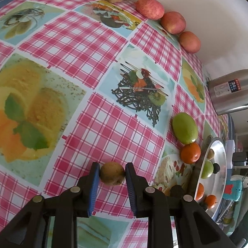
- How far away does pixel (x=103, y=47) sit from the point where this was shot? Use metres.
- 0.159 m
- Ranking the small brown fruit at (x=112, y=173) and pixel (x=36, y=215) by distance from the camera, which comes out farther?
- The small brown fruit at (x=112, y=173)
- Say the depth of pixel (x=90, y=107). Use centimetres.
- 13.5 cm
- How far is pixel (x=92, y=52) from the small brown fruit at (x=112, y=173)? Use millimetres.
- 153 mm
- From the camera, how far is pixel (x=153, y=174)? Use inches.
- 6.5 in
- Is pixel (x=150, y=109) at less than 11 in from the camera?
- Yes
